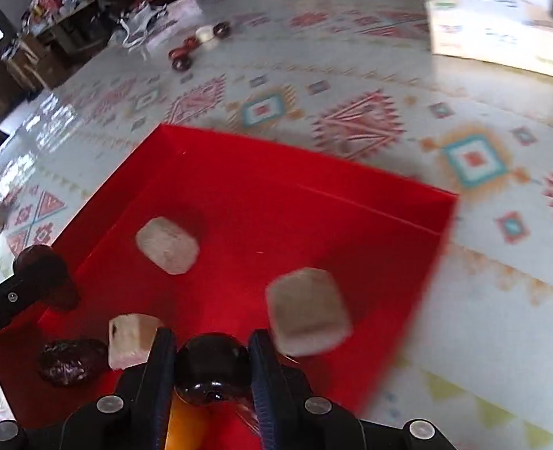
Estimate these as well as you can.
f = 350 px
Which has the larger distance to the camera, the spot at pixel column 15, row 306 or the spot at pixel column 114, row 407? spot at pixel column 15, row 306
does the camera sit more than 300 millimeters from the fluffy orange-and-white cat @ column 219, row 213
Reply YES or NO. no fluffy orange-and-white cat in this image
